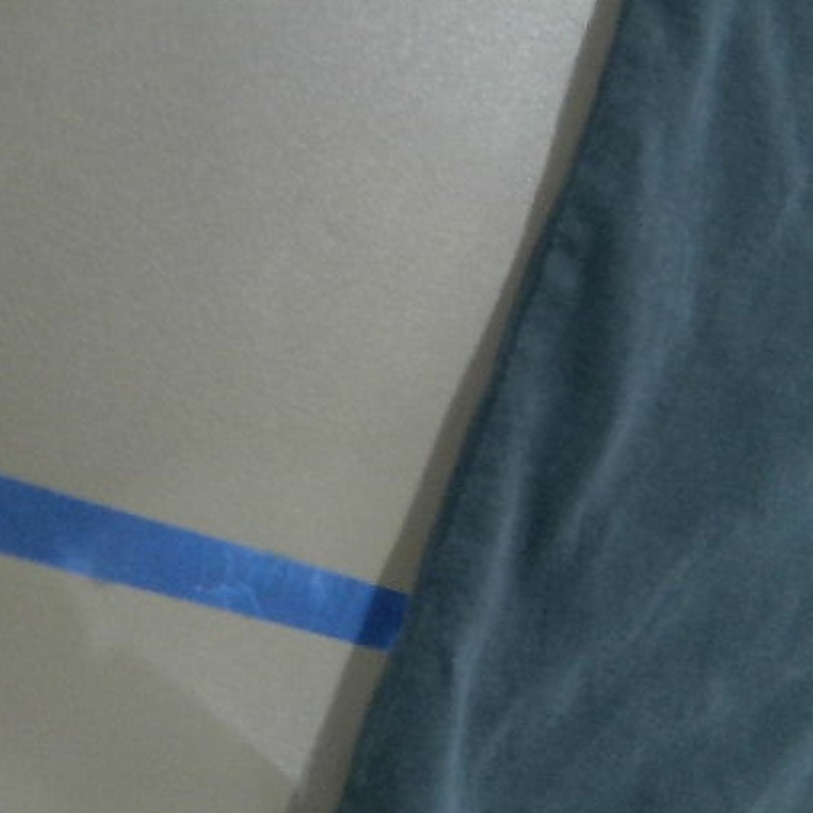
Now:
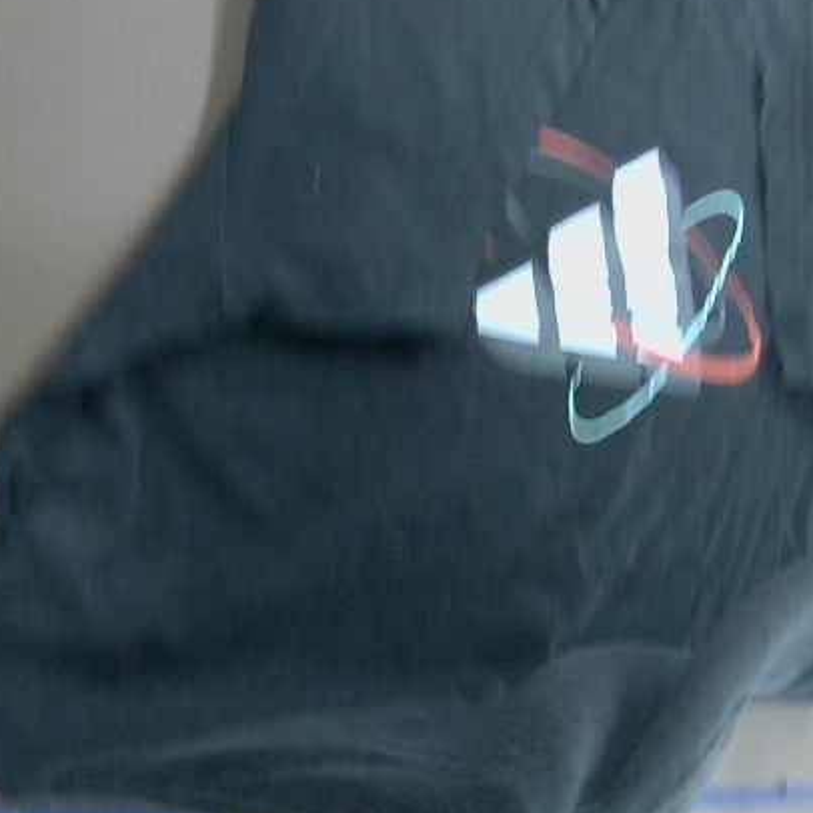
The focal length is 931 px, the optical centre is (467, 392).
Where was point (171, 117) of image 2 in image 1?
out of view
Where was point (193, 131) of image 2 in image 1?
out of view
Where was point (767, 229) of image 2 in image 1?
out of view
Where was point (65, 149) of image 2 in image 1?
out of view
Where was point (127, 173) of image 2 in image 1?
out of view
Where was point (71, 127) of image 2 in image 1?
out of view
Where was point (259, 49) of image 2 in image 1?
out of view
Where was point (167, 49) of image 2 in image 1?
out of view
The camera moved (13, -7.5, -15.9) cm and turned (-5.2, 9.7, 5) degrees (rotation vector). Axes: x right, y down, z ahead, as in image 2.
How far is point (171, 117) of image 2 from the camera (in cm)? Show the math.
Same point in image 1: out of view, so can't triangulate
Estimated depth: about 31.8 cm
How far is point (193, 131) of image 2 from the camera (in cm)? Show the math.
Same point in image 1: out of view, so can't triangulate
Estimated depth: about 32.3 cm
